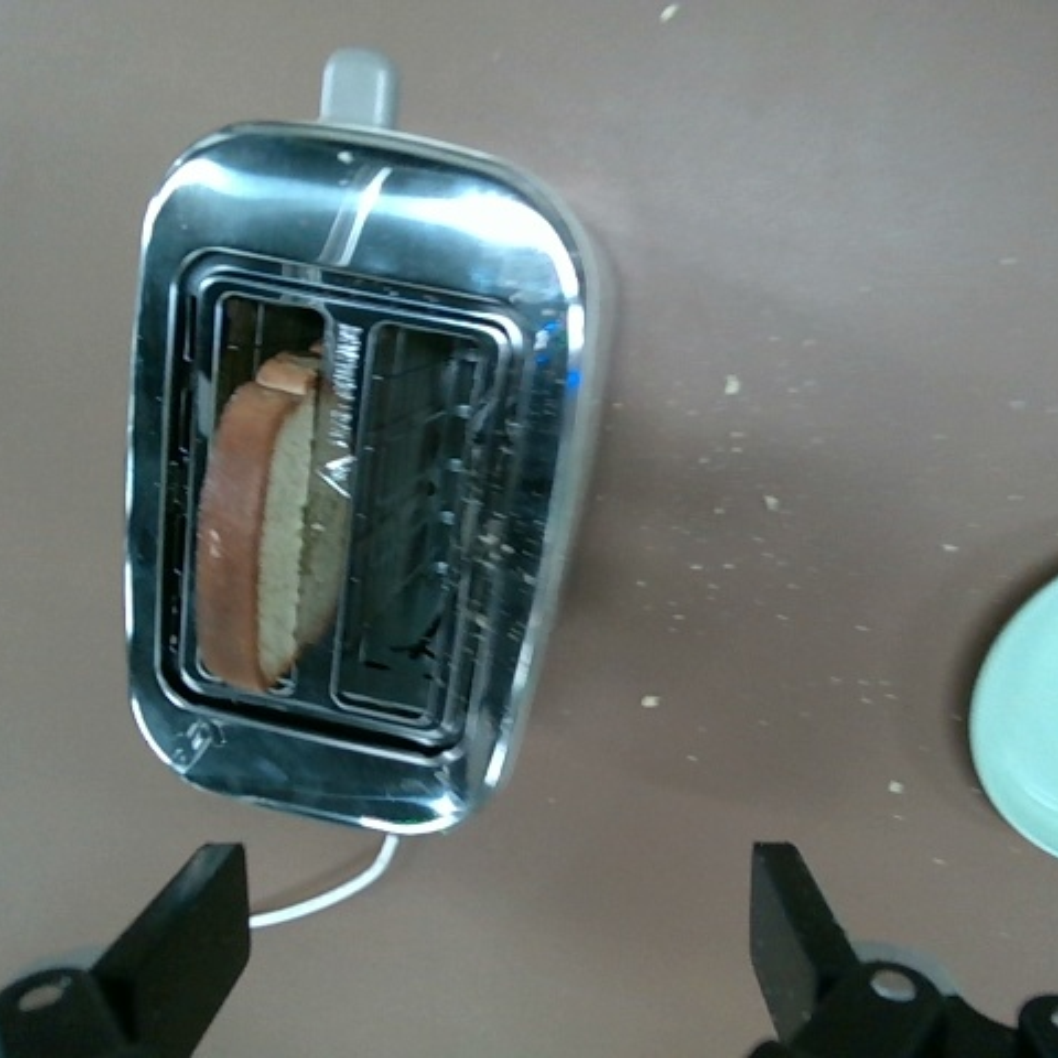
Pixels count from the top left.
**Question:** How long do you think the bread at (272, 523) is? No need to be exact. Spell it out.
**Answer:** one hundred seven millimetres

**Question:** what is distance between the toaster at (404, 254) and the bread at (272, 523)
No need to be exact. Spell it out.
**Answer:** ninety-two millimetres

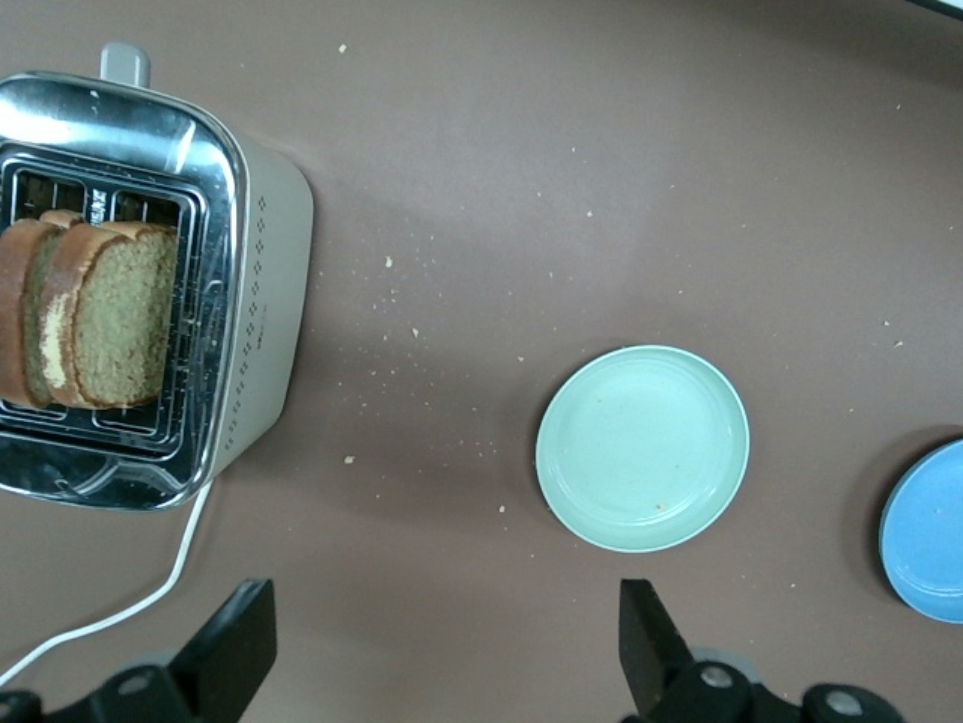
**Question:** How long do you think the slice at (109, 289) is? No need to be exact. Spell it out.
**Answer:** one hundred two millimetres

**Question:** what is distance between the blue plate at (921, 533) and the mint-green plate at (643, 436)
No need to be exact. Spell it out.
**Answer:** three hundred four millimetres

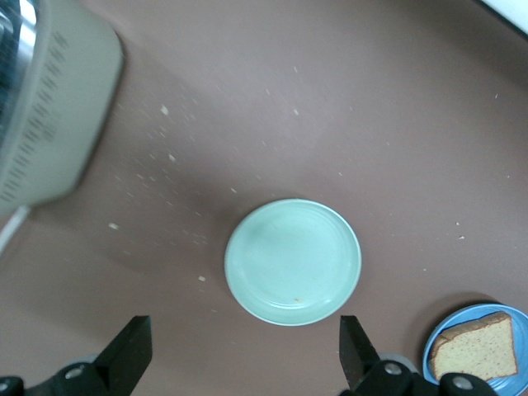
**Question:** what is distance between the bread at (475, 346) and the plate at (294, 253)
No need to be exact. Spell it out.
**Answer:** three hundred thirty-eight millimetres

